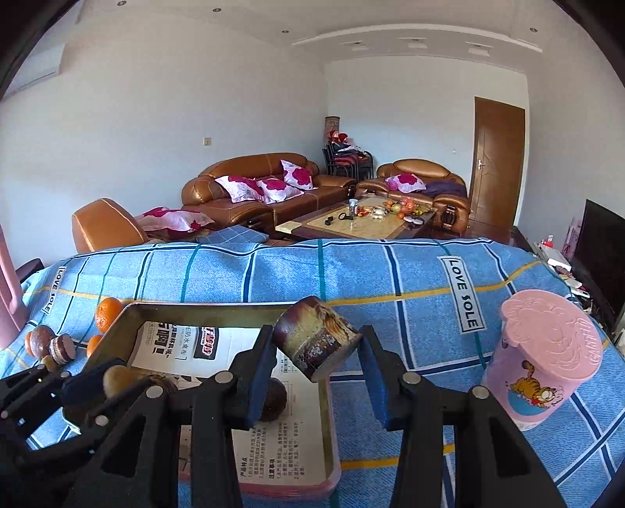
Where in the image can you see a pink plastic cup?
[547, 356]

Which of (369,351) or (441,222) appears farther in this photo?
(441,222)

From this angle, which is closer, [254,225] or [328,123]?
[254,225]

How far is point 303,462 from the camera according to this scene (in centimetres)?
11.9

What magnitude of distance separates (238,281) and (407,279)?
0.587ft

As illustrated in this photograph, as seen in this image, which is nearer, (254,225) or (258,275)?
(258,275)

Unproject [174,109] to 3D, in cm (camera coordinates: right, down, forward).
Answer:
(-144.9, -164.6, 174.2)

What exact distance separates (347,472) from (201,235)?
1492 millimetres

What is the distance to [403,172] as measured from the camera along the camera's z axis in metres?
3.253

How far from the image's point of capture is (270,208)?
207.4cm

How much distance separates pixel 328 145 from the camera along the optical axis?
3635mm

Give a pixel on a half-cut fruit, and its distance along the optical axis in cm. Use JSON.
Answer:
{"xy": [315, 338], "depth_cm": 10.1}

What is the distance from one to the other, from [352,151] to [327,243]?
3.747 m

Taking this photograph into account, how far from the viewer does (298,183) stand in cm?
280.3

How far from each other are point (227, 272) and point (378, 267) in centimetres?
16.3

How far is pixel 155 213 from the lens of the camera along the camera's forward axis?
134.7 centimetres

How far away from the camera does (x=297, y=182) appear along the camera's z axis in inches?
110.01

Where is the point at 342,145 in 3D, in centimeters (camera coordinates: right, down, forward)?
(44.1, -202.4, 354.1)

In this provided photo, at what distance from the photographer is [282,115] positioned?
3.000m
